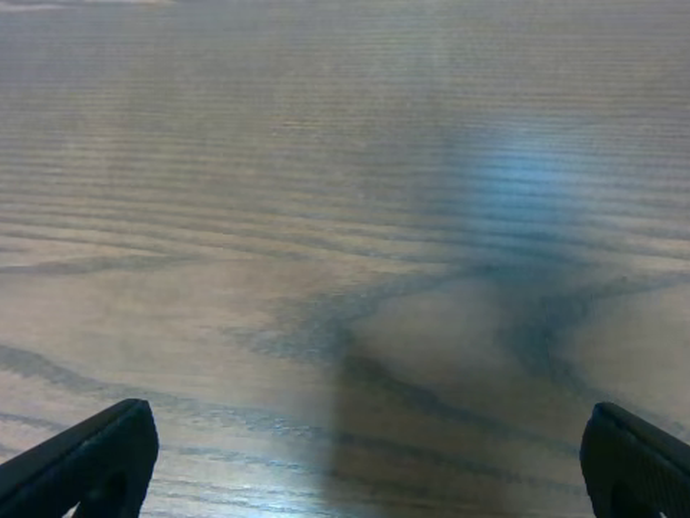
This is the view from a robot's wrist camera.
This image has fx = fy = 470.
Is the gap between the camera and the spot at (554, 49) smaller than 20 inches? Yes
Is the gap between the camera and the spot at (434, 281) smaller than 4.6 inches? No
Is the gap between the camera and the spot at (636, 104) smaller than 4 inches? No
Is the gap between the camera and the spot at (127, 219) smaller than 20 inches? Yes
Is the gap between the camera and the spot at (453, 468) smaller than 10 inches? Yes
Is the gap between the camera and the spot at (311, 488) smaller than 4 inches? No
